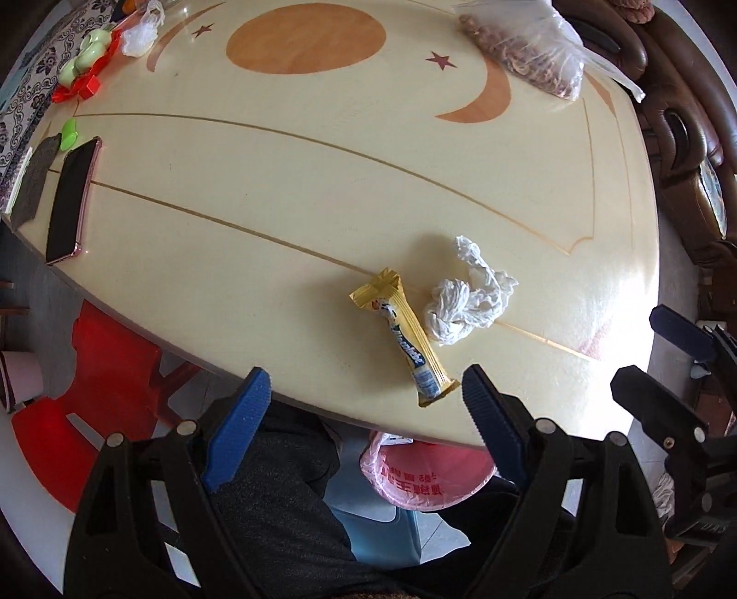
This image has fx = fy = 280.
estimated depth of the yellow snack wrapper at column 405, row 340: 194 millimeters.
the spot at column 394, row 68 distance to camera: 243 millimeters.
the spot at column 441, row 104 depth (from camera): 245 millimeters.
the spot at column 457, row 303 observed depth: 195 millimeters.
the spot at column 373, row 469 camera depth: 400 millimeters.
